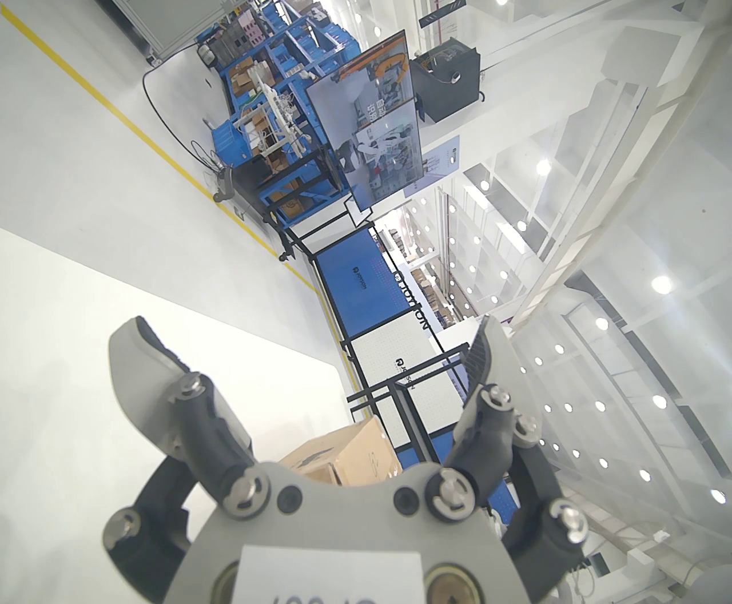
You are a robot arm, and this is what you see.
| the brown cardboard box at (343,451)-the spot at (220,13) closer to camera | the brown cardboard box at (343,451) |
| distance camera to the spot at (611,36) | 2.57 metres |
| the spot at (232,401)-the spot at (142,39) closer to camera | the spot at (232,401) |
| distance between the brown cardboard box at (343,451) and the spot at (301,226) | 3.54 metres |
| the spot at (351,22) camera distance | 4.01 metres |
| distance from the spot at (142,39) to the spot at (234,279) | 2.47 metres |
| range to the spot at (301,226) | 3.59 metres |
